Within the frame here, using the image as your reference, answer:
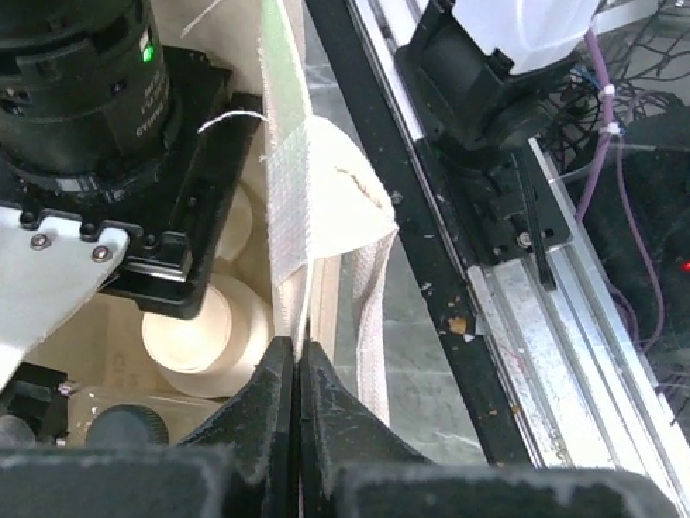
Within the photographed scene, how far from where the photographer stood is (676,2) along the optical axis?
0.894 metres

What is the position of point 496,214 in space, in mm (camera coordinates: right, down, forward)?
(112, -33, 421)

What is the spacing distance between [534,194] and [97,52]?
34.9cm

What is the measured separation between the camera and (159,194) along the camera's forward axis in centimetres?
17.5

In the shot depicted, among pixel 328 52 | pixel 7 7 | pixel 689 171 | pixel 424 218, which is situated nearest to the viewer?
pixel 7 7

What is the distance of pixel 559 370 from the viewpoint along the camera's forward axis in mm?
400

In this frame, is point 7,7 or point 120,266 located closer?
point 7,7

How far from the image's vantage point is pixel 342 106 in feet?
1.569

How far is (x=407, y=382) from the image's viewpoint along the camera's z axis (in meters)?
0.406

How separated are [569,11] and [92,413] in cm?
29.6

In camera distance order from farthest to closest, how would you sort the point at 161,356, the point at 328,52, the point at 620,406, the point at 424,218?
the point at 328,52 → the point at 424,218 → the point at 620,406 → the point at 161,356

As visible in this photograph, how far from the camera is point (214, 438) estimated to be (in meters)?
0.081

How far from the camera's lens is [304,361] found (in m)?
0.123

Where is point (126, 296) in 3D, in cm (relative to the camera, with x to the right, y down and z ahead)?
(-7.2, 1.2, 17.6)

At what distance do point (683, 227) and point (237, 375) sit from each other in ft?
2.440

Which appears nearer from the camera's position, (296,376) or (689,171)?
(296,376)

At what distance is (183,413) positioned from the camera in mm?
250

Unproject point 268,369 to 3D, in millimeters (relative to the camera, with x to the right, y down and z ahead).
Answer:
(-17, 24, 117)

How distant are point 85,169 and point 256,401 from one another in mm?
104

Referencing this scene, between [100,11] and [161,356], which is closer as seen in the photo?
[100,11]

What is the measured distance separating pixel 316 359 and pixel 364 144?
365mm

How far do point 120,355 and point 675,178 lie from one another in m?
0.793

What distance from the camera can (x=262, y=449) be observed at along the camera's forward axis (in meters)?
0.078
